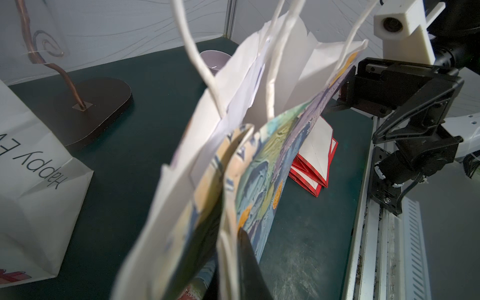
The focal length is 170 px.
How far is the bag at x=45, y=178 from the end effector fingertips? roughly 10.5 inches
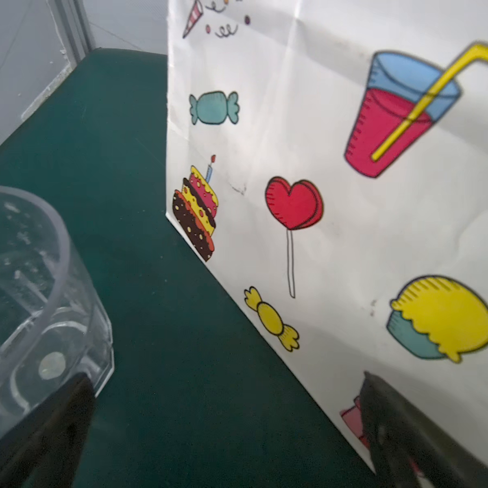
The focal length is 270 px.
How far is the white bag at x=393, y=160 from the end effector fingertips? roughly 3.4 inches
